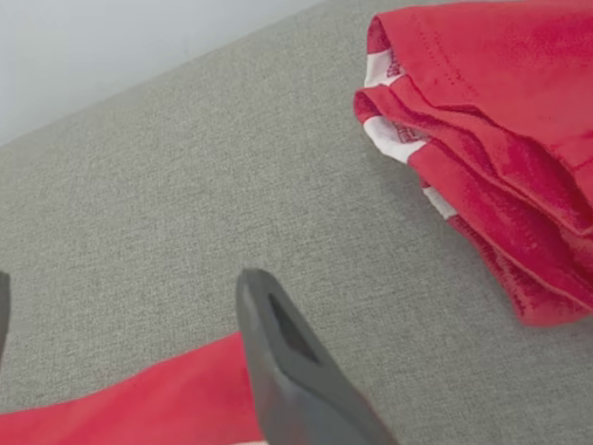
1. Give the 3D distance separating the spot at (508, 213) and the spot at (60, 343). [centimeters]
20.9 cm
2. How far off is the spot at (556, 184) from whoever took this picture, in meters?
Roughly 0.205 m.
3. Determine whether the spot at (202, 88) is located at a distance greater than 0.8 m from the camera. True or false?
false
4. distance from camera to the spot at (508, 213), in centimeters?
Its depth is about 21.2 cm.
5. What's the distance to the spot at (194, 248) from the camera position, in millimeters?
It's 293 mm away.
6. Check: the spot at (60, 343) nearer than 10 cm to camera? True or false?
false
